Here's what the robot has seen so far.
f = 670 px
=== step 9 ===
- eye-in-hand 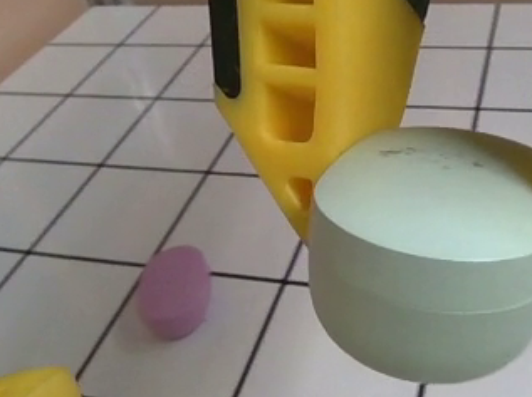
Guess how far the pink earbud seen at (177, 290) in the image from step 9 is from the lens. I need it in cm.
39.9 cm
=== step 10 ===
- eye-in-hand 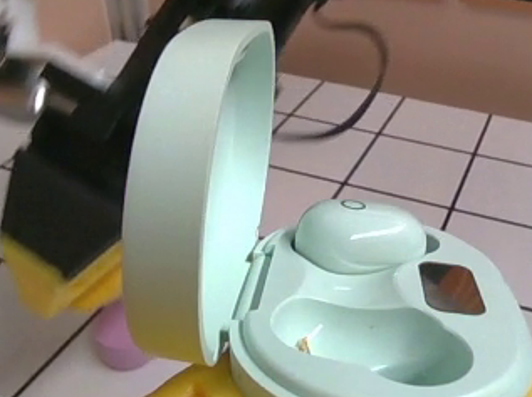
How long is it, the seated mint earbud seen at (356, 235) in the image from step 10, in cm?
2.1 cm
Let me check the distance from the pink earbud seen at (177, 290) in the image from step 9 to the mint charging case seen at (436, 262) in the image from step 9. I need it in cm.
33.9 cm
